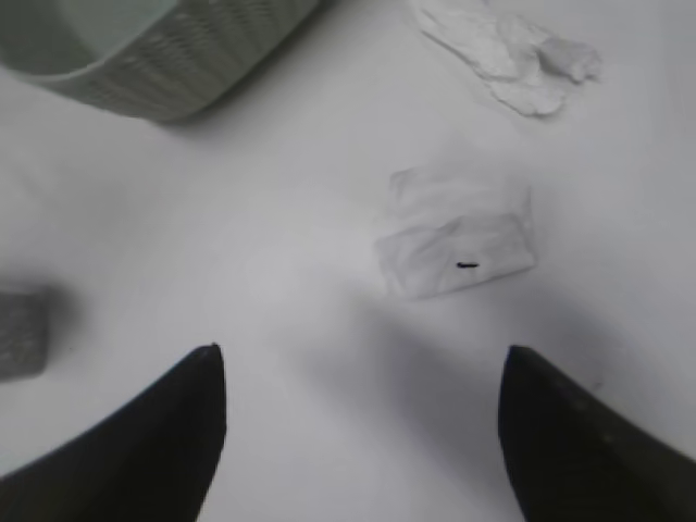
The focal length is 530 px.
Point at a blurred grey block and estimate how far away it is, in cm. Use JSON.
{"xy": [21, 332], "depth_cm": 22.9}
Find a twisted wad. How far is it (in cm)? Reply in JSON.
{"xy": [509, 56], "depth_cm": 24.0}
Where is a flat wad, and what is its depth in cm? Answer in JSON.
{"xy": [457, 234], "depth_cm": 23.4}
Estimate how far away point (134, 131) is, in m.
0.242
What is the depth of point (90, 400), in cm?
23.2
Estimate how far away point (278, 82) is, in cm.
24.8
